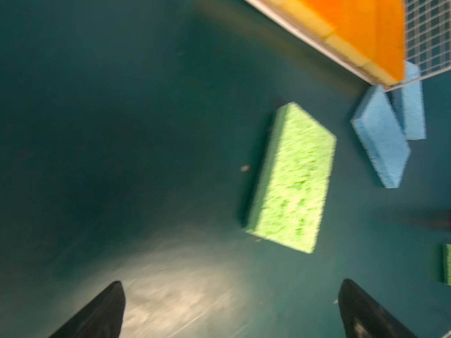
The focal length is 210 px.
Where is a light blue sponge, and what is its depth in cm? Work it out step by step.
Position in the image: (374, 121)
Opposite edges: (363, 96), (400, 181)
Apparent size = √((400 - 363)² + (181 - 96)²) = 93 px
Physical size ≈ 12.7 cm
Depth = focal length × physical size / apparent size = 210 × 12.7 / 93 = 28.7 cm
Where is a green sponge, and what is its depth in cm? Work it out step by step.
Position in the image: (294, 181)
Opposite edges: (278, 243), (311, 117)
Apparent size = √((311 - 278)² + (243 - 117)²) = 130 px
Physical size ≈ 11.1 cm
Depth = focal length × physical size / apparent size = 210 × 11.1 / 130 = 17.9 cm
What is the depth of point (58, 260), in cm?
11.9
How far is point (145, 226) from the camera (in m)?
0.143
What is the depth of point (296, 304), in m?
0.210
